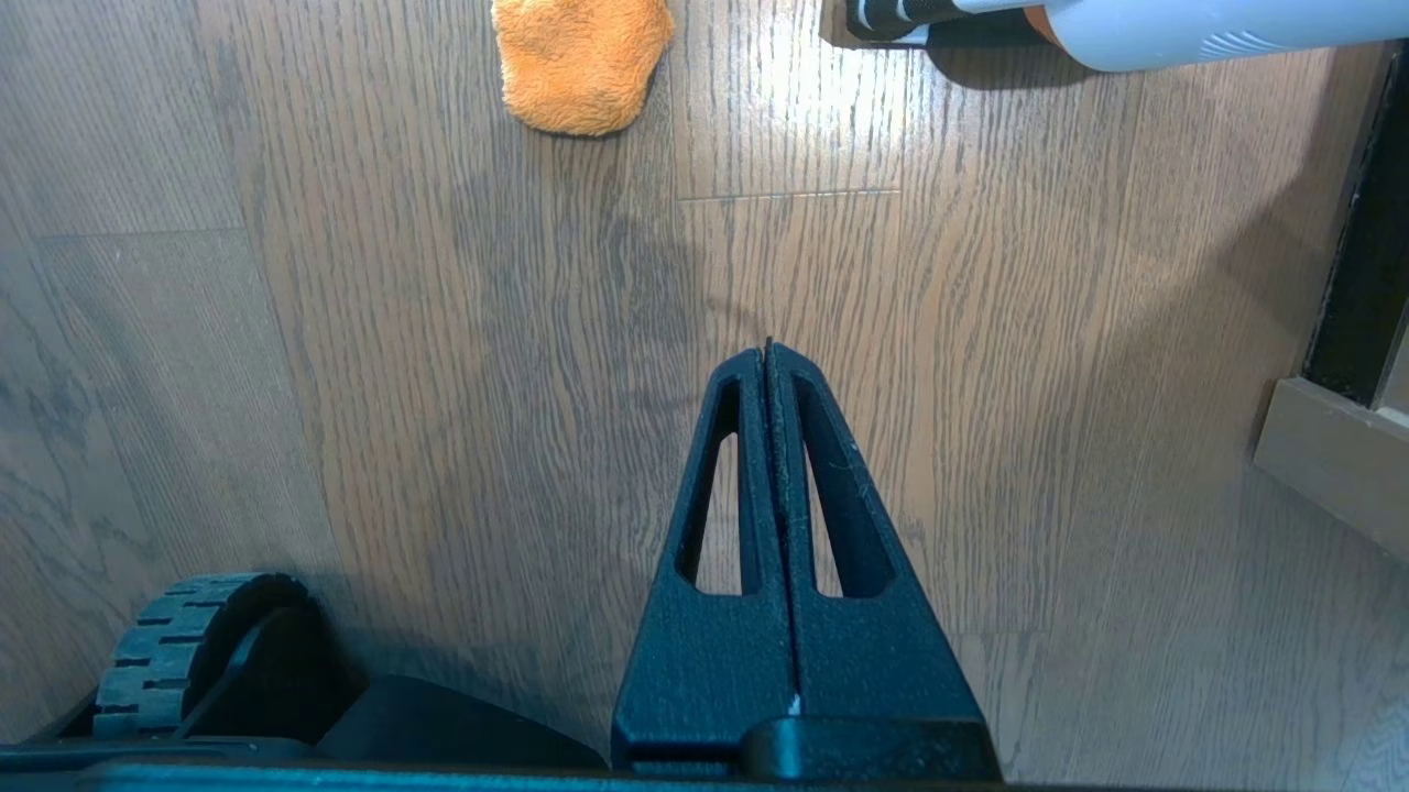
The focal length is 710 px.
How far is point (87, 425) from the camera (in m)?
0.46
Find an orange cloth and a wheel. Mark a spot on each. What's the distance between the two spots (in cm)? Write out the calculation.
Orange cloth: pixel (579, 45), depth ≈ 35.1 cm
Wheel: pixel (173, 650), depth ≈ 39.2 cm
Difference across the image ≈ 39.4 cm
Depth difference = 39.2 − 35.1 = 4.1 cm
Distance = √(difference across the image² + depth difference²) = √(39.4² + 4.1²) = 39.6 cm
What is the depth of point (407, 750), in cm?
45.7
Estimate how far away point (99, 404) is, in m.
0.46
